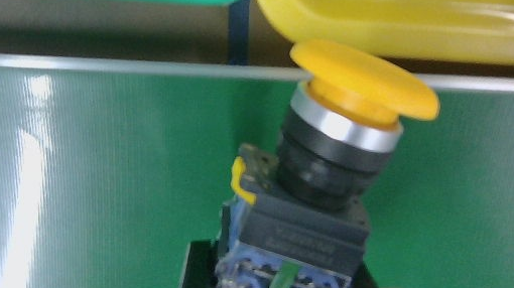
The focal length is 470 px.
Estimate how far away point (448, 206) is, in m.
0.175
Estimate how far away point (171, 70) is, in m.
0.165
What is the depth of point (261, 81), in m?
0.165
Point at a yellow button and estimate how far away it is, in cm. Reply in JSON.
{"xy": [358, 85], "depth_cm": 12.0}
